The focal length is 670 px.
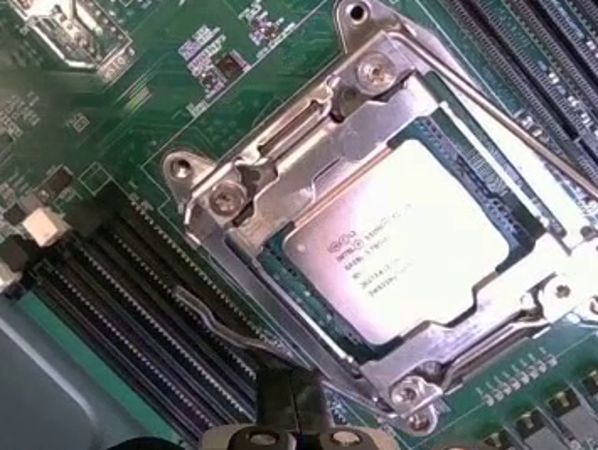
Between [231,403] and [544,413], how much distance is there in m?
0.084

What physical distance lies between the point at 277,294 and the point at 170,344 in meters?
0.034

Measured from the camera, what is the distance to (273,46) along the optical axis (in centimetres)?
15.4

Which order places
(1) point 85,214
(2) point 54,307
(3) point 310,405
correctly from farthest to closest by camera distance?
(2) point 54,307
(1) point 85,214
(3) point 310,405

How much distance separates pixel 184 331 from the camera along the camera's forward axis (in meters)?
0.178

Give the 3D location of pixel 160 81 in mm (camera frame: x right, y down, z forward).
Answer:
(-34, -35, 157)

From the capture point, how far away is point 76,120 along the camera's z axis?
161 millimetres

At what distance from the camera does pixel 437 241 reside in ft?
0.532

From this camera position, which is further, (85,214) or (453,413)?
(453,413)

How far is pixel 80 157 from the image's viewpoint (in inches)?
6.49

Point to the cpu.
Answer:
[408, 236]

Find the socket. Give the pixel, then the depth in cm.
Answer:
(256,167), 16.0 cm

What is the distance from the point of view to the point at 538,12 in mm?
147

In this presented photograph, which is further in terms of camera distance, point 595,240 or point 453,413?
point 453,413

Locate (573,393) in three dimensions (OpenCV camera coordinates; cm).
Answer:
(7.1, 4.4, 18.3)

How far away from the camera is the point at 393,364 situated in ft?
0.574

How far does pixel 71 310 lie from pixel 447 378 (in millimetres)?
100

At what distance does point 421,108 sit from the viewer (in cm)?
15.0

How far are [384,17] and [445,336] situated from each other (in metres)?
0.080
